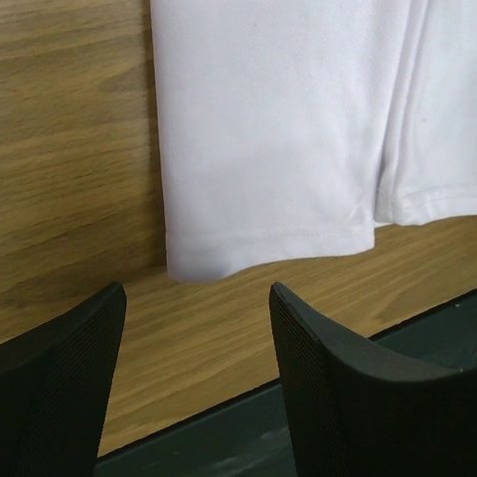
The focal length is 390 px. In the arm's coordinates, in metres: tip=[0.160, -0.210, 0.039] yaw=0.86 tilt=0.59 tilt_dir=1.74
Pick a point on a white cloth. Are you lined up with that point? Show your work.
White cloth: at (318, 119)
Where the gripper would land: (177, 268)
Error right in the picture ≈ 0.070 m
Error up in the picture ≈ 0.057 m
Picture right, in the arm's axes = (cos(yaw), sin(yaw)) = (cos(0.86), sin(0.86)) = (0.652, 0.758)
Picture up, in the arm's axes = (-sin(yaw), cos(yaw)) = (-0.758, 0.652)
Move = error right * picture right + error up * picture up = 0.070 * (0.652, 0.758) + 0.057 * (-0.758, 0.652) = (0.002, 0.090) m
Target = tip + move = (0.160, -0.210) + (0.002, 0.090) = (0.162, -0.120) m
Distance to move = sqrt(0.002^2 + 0.090^2) = 0.090 m
Lined up (within 0.02 m)? 0.090 >= 0.02, so no
